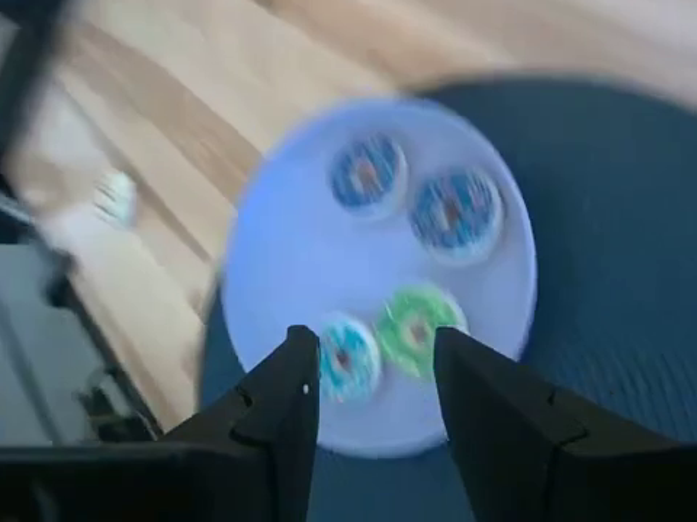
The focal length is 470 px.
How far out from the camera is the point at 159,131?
0.412m

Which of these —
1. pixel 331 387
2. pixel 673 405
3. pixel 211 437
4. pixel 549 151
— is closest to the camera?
pixel 211 437

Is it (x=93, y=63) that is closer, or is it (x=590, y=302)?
(x=590, y=302)

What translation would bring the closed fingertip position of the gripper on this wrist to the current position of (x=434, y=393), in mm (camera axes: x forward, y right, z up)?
(140, 39, -51)

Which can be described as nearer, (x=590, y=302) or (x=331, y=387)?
(x=590, y=302)

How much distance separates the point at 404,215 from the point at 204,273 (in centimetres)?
17.7

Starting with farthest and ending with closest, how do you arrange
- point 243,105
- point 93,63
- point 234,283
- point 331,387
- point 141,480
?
point 93,63 > point 243,105 > point 234,283 > point 331,387 > point 141,480

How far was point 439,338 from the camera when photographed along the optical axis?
0.103 meters

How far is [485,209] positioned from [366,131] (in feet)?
0.293

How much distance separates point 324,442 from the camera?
10.28 inches

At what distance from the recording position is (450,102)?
0.883ft

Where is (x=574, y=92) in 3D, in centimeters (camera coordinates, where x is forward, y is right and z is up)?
(23.6, 11.1, 8.4)

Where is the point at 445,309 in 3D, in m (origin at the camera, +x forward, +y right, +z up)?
(0.240, 0.048, -0.025)

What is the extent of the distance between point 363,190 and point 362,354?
3.66 inches

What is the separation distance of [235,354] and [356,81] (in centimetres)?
20.4

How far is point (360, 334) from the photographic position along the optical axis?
262 mm

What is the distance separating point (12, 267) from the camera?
0.526 meters

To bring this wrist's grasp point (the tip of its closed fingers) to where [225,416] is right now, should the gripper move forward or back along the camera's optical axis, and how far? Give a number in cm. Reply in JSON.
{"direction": "back", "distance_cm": 4.5}

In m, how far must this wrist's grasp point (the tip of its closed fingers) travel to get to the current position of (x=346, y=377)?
0.162

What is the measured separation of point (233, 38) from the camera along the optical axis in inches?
14.68

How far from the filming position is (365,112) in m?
0.274

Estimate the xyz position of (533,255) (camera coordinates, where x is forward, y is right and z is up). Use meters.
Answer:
(0.215, 0.083, 0.002)

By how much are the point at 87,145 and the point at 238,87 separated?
8.30 inches

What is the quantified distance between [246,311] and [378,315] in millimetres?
93

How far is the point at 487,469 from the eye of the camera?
0.259 feet

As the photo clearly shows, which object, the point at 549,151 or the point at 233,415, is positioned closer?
the point at 233,415

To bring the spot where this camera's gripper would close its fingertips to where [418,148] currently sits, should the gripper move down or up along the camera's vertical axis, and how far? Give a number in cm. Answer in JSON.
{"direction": "up", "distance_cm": 8.2}
